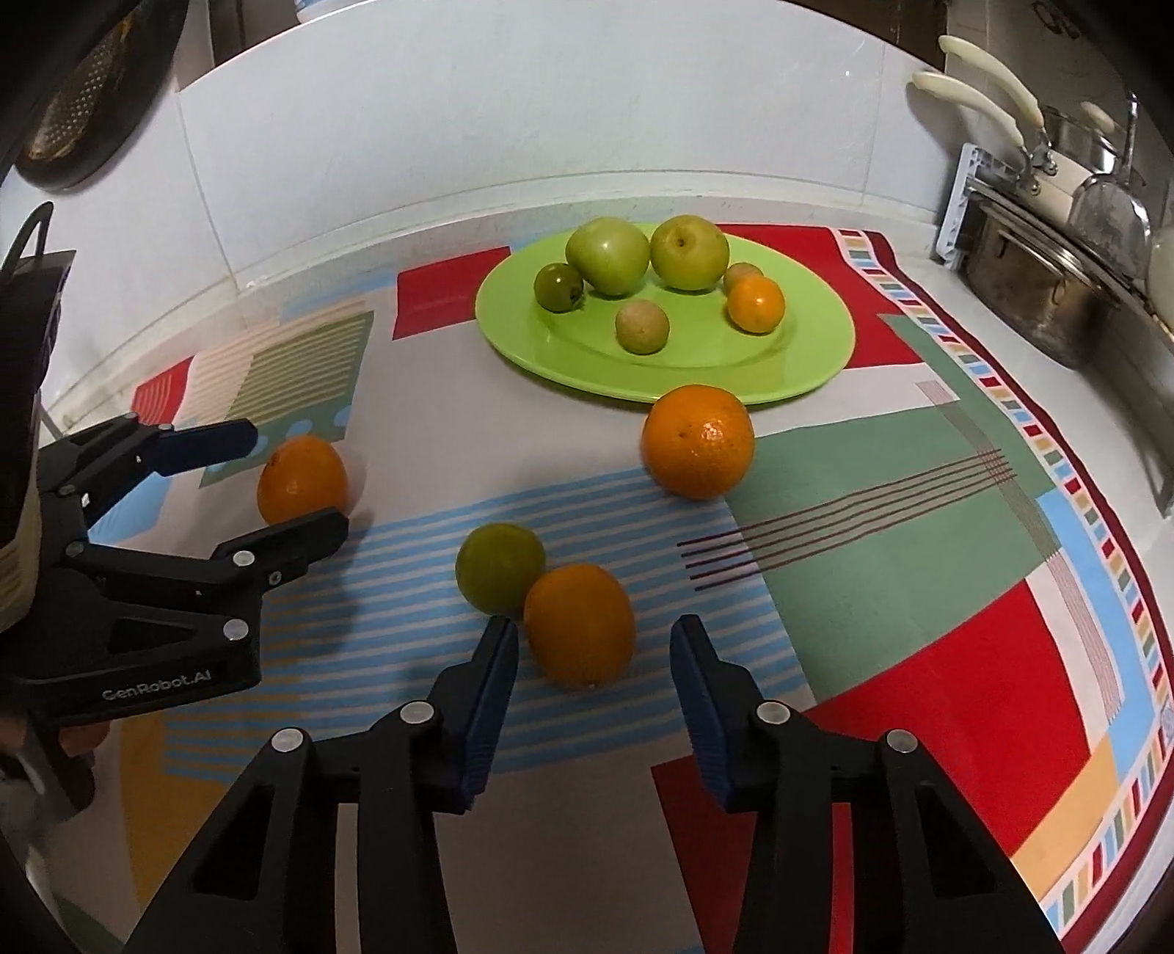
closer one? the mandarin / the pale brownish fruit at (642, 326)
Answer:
the mandarin
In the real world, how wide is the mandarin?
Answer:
approx. 4.0 centimeters
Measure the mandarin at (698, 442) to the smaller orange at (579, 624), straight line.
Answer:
approx. 7.1 centimeters
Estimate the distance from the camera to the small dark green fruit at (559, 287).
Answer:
approx. 22.8 centimeters
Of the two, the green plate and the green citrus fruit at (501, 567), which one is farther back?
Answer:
the green plate
